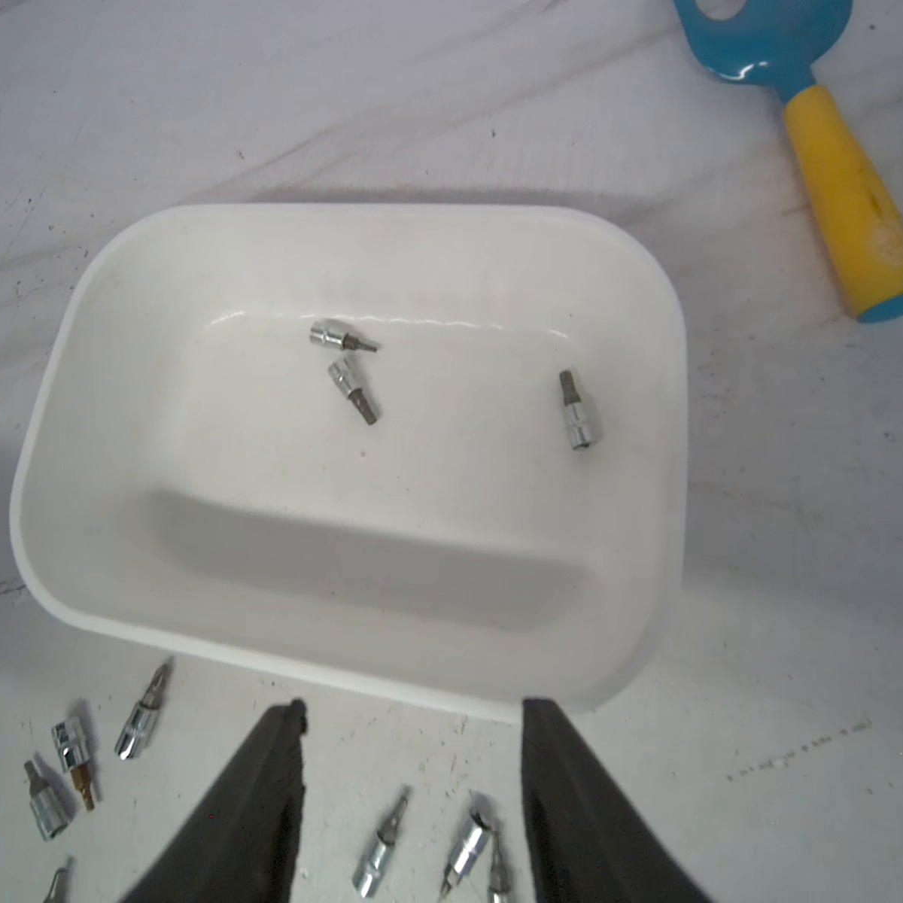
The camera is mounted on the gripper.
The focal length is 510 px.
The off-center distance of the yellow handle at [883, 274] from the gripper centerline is 187 mm right.
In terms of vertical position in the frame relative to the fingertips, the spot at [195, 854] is further down.
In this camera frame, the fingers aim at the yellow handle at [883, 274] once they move up.
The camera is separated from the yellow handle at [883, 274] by 200 mm.
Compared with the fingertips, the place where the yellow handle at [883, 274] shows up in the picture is higher.
